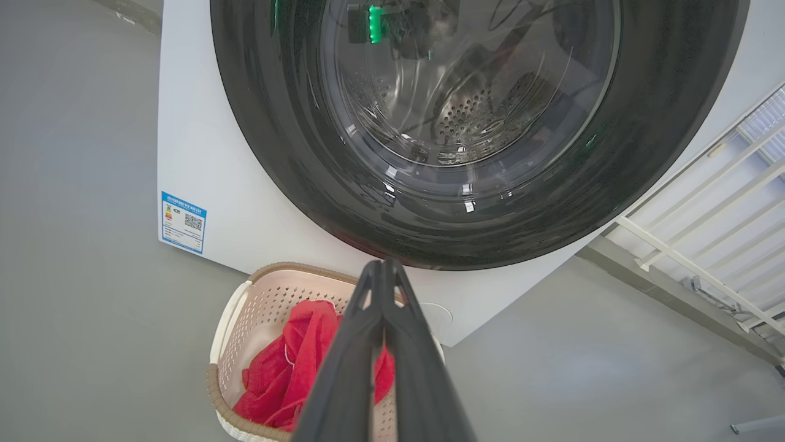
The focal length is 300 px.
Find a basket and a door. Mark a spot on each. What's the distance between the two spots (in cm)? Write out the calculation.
Basket: pixel (232, 320), depth ≈ 34.4 cm
Door: pixel (644, 153), depth ≈ 29.8 cm
Offset in the image plane ≈ 47.6 cm
Depth offset = 34.4 − 29.8 = 4.6 cm
Straight-line distance = √(offset in the image plane² + depth offset²) = √(47.6² + 4.6²) = 47.8 cm
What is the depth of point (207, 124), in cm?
34.4
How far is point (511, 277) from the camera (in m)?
0.476
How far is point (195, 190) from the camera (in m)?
0.406
